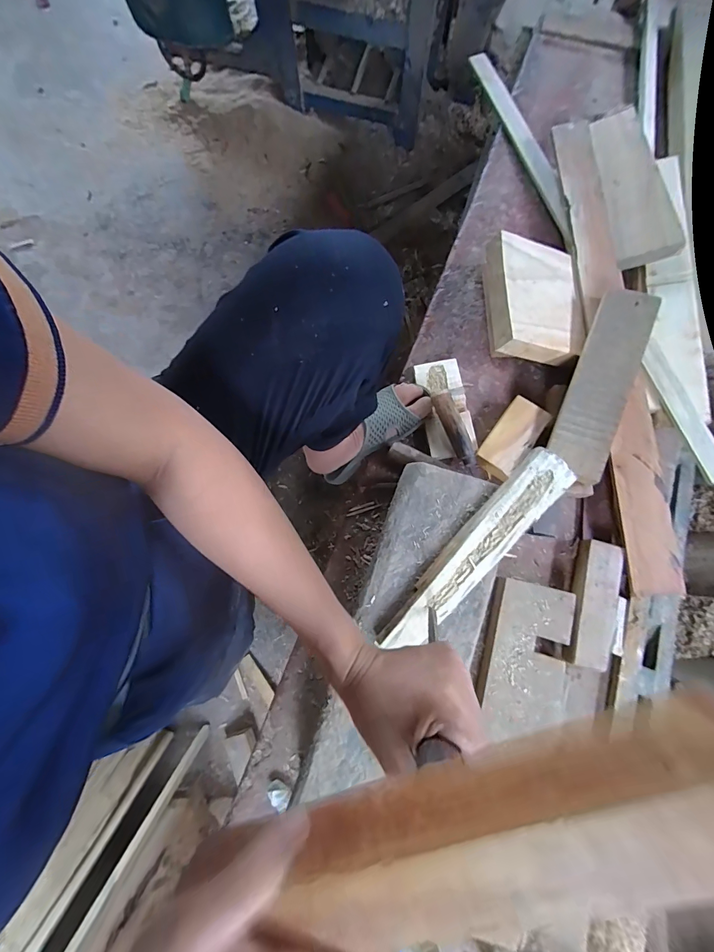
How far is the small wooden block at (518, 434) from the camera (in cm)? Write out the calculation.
Opposite edges: (540, 407), (489, 478)
True size ≈ 14.1 cm
Size in pixels = √((540 − 489)² + (478 − 407)²) = 87 px
Focal length ≈ 380 px
Distance from the camera = focal length × true size ÷ size in pixels = 380 × 14.1 ÷ 87 = 61.6 cm
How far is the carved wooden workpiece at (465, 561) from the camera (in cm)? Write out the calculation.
Opposite edges: (560, 459), (383, 649)
True size ≈ 31.3 cm
Size in pixels = √((560 − 383)² + (649 − 459)²) = 260 px
Distance from the camera = focal length × true size ÷ size in pixels = 380 × 31.3 ÷ 260 = 45.7 cm
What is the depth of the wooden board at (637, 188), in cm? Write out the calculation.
Opposite edges: (620, 110), (654, 262)
True size ≈ 29.4 cm
Size in pixels = √((654 − 620)² + (262 − 110)²) = 156 px
Distance from the camera = focal length × true size ÷ size in pixels = 380 × 29.4 ÷ 156 = 71.6 cm
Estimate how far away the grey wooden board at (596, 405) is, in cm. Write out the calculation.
Opposite edges: (642, 293), (571, 492)
True size ≈ 33.2 cm
Size in pixels = √((642 − 571)² + (492 − 293)²) = 211 px
Distance from the camera = focal length × true size ÷ size in pixels = 380 × 33.2 ÷ 211 = 59.8 cm
